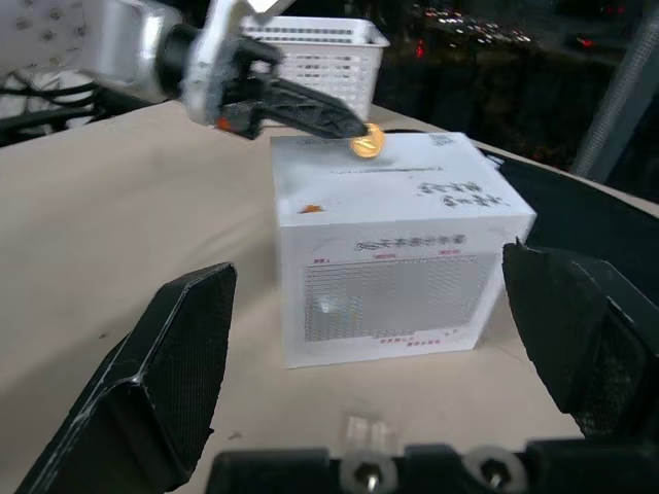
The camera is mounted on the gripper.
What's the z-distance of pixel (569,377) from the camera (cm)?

It's roughly 7.2 centimetres from the lens.

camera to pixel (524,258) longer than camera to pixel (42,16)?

no

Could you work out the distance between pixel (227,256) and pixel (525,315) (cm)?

Looks like 35.0 centimetres.

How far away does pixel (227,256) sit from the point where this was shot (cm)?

The depth is 40.9 centimetres.

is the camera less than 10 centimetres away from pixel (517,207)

no

